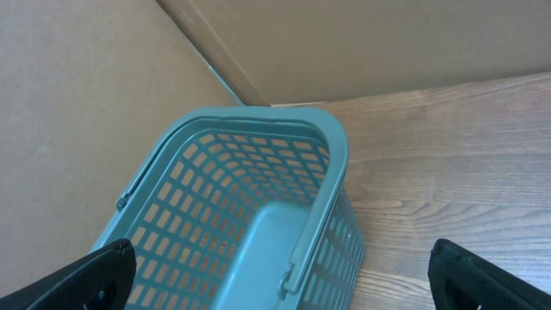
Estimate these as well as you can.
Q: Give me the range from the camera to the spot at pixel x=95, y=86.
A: 54.2 centimeters.
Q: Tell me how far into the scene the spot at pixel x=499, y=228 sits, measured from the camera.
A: 39.3 centimeters.
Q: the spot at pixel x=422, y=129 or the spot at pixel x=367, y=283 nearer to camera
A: The spot at pixel x=367, y=283.
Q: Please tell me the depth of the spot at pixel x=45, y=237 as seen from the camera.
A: 47.1 centimeters.
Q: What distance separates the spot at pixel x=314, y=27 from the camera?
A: 56.9 centimeters.
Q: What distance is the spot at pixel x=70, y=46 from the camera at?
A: 50.6 centimeters.
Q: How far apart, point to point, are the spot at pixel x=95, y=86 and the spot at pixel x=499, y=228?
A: 72.6 centimeters.
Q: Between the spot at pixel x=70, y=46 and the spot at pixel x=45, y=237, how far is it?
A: 34.0 centimeters.
